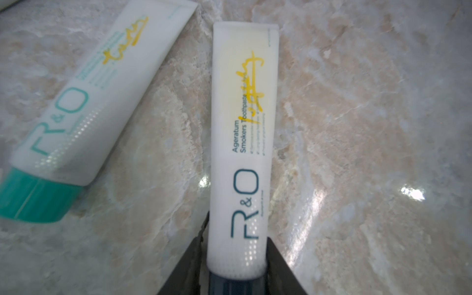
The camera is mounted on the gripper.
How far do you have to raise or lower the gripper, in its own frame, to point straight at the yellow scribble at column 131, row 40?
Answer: 0.097m up.
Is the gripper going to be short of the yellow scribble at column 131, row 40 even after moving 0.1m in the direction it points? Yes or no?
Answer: No.
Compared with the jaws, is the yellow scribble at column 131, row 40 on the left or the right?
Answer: left
